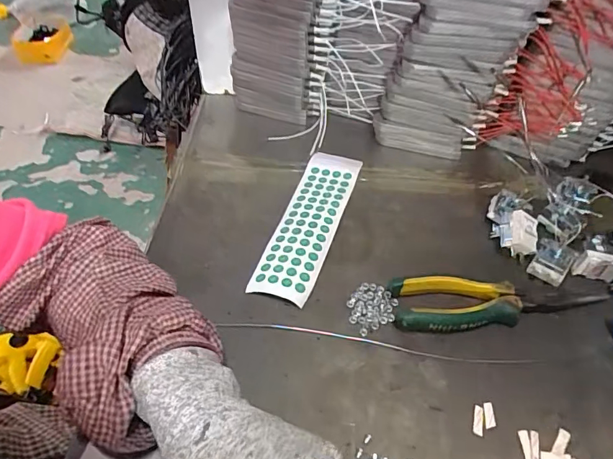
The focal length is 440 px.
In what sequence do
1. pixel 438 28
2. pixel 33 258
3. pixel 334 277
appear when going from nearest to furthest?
pixel 33 258
pixel 334 277
pixel 438 28

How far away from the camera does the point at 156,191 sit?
1.65 meters

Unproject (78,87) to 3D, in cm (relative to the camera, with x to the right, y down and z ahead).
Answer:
(-112.6, -70.3, 215.1)

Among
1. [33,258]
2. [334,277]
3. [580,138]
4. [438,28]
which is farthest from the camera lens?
[580,138]

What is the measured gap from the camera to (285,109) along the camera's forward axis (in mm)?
573

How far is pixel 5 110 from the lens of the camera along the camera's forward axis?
197.5cm

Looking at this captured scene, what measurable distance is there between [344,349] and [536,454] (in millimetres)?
153

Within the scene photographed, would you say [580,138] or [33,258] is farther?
[580,138]

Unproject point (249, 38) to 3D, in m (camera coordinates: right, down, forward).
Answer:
(-0.071, -0.235, 0.537)

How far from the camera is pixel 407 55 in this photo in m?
0.47

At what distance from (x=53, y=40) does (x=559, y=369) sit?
275.0 cm

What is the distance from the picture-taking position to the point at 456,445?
315 mm

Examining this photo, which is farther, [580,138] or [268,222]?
[580,138]

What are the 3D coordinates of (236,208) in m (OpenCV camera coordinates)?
(-0.076, -0.022, 0.471)

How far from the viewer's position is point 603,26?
17.46 inches

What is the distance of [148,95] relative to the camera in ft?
3.70

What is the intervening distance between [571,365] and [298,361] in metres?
0.23

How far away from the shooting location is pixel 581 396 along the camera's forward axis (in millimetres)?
341

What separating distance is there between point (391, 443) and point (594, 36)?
44.7cm

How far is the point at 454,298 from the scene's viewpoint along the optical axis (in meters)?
0.40

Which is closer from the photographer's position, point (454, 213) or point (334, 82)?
point (454, 213)

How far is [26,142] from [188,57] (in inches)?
61.88

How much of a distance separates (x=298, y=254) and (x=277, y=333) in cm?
8.3
